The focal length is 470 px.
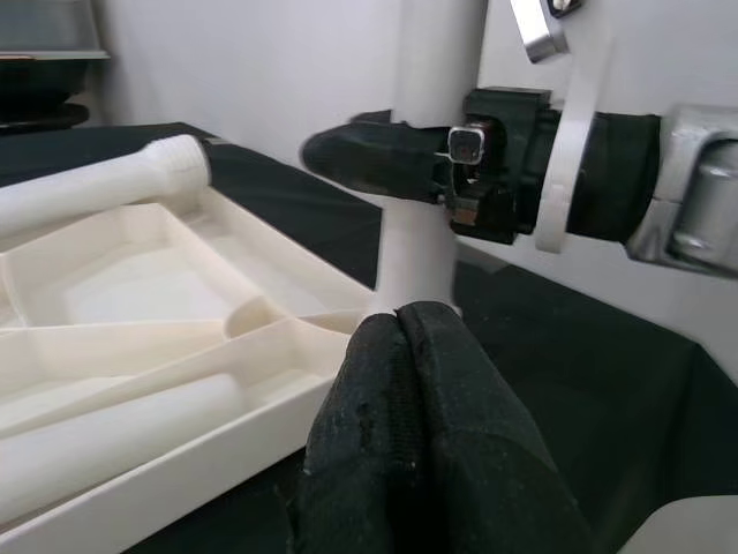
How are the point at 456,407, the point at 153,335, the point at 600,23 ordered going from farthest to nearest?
1. the point at 153,335
2. the point at 600,23
3. the point at 456,407

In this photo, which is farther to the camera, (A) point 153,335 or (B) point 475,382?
(A) point 153,335

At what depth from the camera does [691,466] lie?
25.0 centimetres

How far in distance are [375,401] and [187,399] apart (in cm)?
17.6

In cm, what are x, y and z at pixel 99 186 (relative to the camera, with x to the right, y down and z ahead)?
(-22.1, -7.3, 37.9)

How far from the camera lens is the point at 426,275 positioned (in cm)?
22.0

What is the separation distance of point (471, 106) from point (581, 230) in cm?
6.2

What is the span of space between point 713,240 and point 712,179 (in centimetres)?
2.0

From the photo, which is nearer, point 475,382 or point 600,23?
point 475,382

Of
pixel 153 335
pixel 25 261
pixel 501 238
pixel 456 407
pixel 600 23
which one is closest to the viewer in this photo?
pixel 456 407

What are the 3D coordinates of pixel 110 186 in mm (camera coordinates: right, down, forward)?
(-216, -74, 384)

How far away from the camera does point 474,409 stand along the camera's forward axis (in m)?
0.063

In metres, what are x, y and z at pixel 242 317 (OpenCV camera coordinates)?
(-0.075, 0.024, 0.272)

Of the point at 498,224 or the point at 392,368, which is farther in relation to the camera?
the point at 498,224

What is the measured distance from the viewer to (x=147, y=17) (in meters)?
0.840

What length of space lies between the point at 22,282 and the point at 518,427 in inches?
14.35

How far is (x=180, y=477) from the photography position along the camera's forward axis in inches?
7.25

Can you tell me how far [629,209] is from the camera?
164 millimetres

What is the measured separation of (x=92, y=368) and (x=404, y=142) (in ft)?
0.643

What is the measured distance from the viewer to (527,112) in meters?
0.165

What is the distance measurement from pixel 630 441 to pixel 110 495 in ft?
0.835

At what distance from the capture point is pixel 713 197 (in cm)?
14.9

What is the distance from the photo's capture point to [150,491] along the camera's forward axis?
177 millimetres
